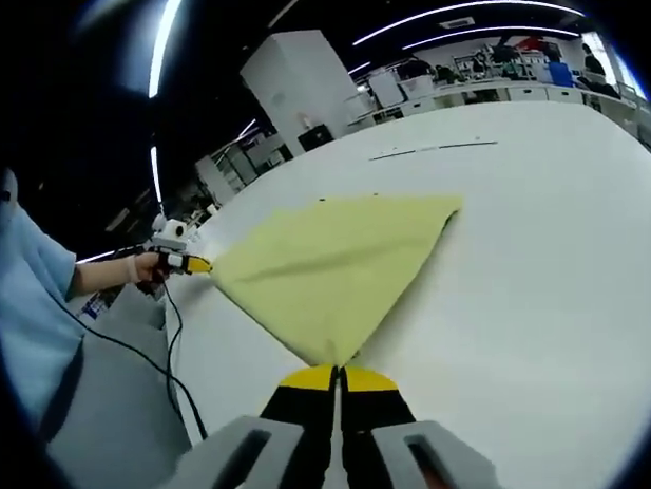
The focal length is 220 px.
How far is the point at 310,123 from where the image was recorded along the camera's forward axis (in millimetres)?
2599

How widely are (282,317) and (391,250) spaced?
0.114 meters

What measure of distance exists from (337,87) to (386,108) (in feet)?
3.388

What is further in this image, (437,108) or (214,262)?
(437,108)

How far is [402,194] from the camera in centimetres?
28.7

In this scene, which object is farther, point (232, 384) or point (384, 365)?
point (232, 384)

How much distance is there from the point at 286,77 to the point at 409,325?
327.4 centimetres

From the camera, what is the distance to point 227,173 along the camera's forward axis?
5.417 m

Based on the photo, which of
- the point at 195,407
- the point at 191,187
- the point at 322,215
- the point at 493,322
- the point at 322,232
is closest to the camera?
the point at 493,322

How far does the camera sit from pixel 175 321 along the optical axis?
352 mm

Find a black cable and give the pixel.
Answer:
(169, 356)

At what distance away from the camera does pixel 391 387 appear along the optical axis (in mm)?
77

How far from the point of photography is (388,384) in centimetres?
7.9

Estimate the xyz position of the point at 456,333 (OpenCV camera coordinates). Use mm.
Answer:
(79, 53, 110)

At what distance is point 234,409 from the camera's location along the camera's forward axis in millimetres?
134

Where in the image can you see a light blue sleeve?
(53, 259)

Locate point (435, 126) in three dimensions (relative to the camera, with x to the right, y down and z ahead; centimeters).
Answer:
(30.1, -33.8, 50.5)

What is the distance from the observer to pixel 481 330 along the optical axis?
0.332ft

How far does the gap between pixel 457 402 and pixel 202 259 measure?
0.453 m
